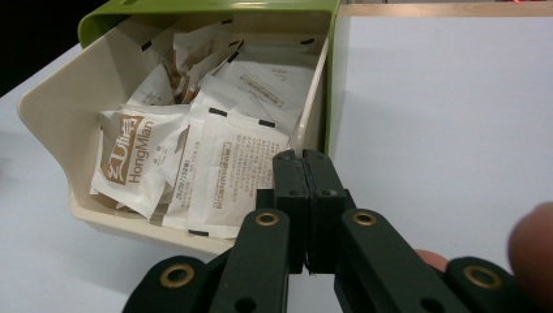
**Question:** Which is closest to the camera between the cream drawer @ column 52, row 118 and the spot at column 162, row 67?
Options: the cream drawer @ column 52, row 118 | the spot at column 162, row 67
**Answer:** the cream drawer @ column 52, row 118

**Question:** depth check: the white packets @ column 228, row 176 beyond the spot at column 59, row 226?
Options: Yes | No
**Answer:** No

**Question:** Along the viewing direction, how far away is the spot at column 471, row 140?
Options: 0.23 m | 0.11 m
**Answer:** 0.23 m

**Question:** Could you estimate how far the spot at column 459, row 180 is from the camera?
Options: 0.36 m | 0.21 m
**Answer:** 0.21 m

